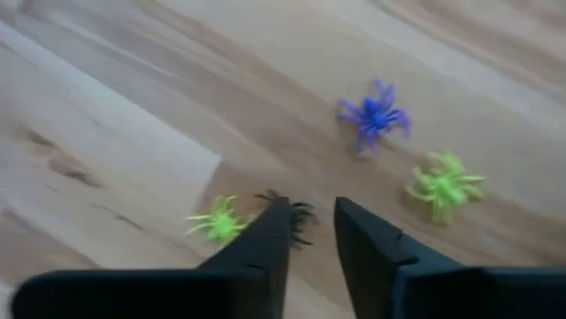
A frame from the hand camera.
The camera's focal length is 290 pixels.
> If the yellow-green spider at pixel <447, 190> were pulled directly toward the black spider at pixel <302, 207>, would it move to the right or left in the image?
Left.
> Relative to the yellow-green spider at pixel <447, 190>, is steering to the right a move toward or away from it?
Toward.
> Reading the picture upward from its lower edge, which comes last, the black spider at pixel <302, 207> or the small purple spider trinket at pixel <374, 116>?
The small purple spider trinket.
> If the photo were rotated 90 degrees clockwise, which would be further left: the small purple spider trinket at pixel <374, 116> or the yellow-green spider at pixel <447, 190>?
The yellow-green spider.
